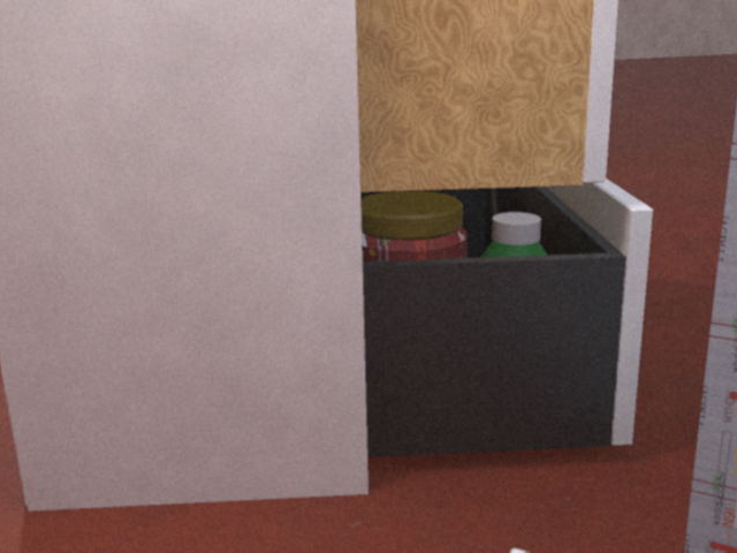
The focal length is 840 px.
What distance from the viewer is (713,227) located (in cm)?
101.3

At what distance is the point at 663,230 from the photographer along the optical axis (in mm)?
1004

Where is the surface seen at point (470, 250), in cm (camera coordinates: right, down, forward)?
(10.7, -2.7, 87.7)

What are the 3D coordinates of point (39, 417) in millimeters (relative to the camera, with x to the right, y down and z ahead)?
(-182, 78, 464)

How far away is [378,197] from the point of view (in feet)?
1.719

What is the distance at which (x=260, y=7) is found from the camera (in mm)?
401

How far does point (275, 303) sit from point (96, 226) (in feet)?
0.330

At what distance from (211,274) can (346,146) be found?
9.8 cm

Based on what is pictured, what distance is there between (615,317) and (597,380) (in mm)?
41

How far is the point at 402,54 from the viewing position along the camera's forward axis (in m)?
0.431

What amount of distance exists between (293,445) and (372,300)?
0.311 feet

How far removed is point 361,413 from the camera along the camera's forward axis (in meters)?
0.473

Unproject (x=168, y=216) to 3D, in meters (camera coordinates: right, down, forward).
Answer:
(-0.103, -0.031, 0.432)

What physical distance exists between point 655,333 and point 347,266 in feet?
1.213

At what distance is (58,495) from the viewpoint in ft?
1.577

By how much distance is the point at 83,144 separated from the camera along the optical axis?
0.418 m

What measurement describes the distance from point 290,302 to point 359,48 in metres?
0.138

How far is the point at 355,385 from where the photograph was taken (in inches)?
18.40
